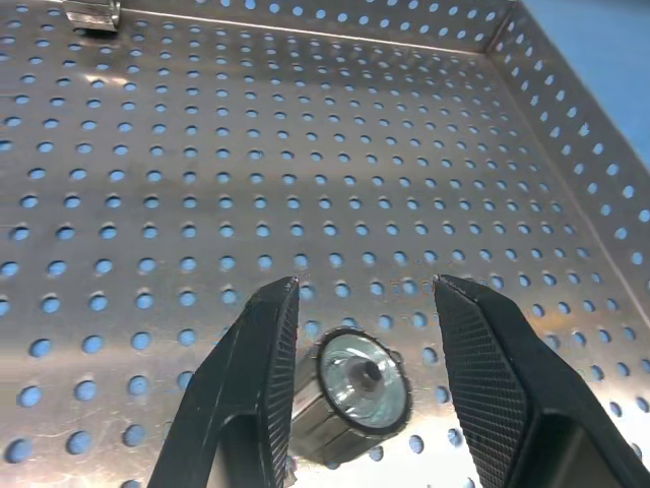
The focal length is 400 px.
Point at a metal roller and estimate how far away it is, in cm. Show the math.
Location: (352, 402)
Opposite edges: (348, 461), (357, 331)
Span in pixels = sqrt((357 - 348)^2 + (461 - 331)^2) = 130 px
Physical span: about 4.0 cm
Depth = focal length * physical span / span in pixels = 400 * 4.0 / 130 = 12.3 cm
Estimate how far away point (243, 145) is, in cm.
20.7
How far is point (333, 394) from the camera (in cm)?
11.6
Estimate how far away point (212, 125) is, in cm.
20.9
